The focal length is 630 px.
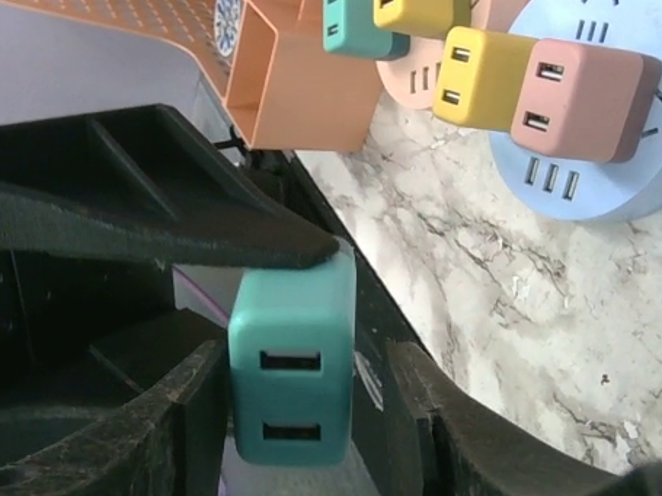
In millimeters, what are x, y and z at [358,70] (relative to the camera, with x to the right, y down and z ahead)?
(19, -121, 436)

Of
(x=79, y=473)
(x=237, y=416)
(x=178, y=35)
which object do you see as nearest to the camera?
(x=79, y=473)

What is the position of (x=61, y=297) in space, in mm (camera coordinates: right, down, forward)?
(-80, 15, 187)

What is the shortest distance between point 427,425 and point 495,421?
0.036ft

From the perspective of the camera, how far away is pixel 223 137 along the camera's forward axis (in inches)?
28.56

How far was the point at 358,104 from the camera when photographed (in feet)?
1.488

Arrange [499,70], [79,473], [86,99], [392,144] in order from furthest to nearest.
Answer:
[86,99]
[392,144]
[499,70]
[79,473]

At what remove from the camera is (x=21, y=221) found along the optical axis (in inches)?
5.52

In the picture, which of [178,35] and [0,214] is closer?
[0,214]

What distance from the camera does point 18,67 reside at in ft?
2.330

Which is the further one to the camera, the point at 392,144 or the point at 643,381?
the point at 392,144

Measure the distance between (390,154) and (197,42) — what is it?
0.224 m

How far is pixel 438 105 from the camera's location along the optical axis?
283 mm

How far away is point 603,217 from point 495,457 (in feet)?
0.700

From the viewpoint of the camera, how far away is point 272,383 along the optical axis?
0.130 metres

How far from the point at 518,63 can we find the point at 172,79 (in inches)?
23.78

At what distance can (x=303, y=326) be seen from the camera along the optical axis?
0.124 m

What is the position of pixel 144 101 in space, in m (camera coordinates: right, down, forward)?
(-0.231, -0.182, 0.790)

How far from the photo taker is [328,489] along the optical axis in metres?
0.536

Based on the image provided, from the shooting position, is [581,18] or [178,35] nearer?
[581,18]

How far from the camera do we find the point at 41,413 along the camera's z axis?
16.3cm

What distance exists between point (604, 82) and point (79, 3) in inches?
19.49

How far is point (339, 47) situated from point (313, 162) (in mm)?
196
